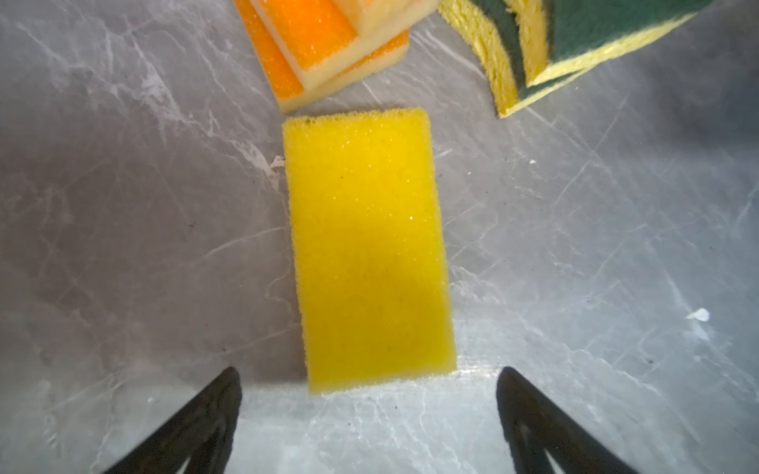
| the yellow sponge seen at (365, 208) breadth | 6.6 centimeters |
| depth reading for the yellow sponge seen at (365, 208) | 11.8 centimeters |
